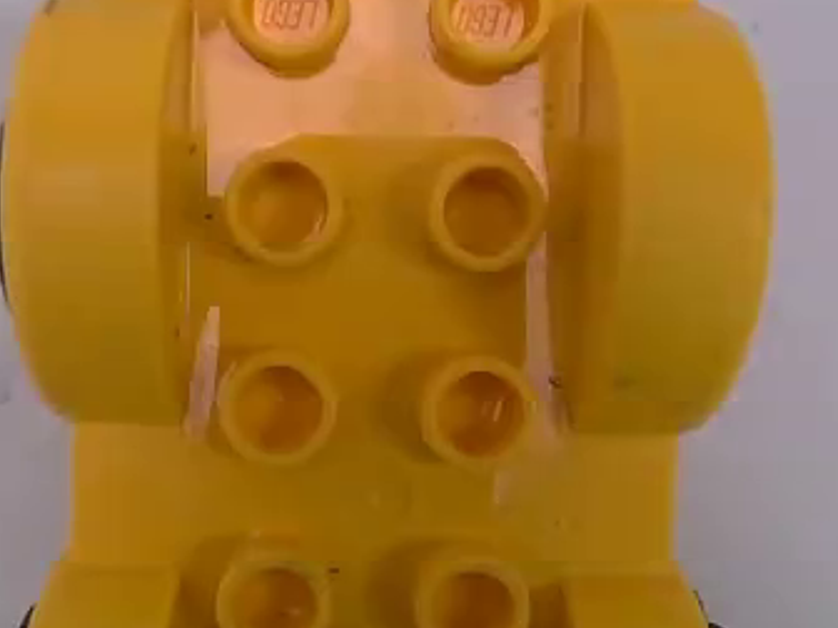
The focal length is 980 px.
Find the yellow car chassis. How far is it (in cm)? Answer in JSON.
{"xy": [377, 522], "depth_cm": 8.0}
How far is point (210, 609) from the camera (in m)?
0.080
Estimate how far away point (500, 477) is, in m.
0.081
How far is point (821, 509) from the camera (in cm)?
11.5
